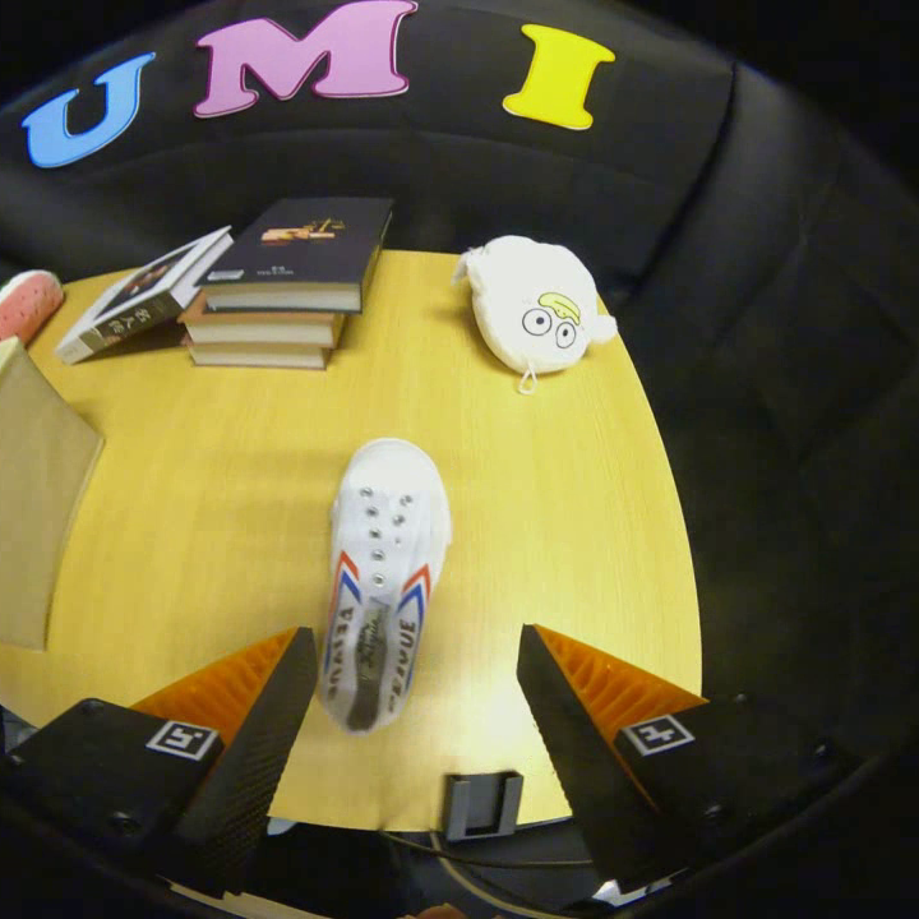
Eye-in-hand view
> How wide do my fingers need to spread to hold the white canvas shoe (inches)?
~2.6 in
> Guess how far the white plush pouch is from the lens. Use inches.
~15.1 in
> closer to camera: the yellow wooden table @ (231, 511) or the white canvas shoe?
the white canvas shoe
